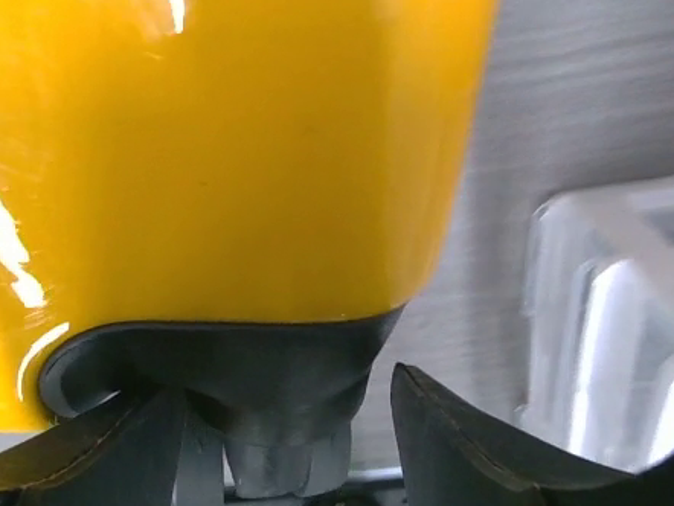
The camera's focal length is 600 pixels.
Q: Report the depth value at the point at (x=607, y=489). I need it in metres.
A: 0.050 m.
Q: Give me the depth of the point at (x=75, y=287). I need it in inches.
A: 3.9 in.
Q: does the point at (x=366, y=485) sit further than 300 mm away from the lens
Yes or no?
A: Yes.
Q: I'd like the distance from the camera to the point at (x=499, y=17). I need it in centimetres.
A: 29.2 cm.
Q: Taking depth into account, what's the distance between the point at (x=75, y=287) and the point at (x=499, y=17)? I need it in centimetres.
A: 25.9 cm.
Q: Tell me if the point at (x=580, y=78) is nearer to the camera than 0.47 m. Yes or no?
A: Yes.
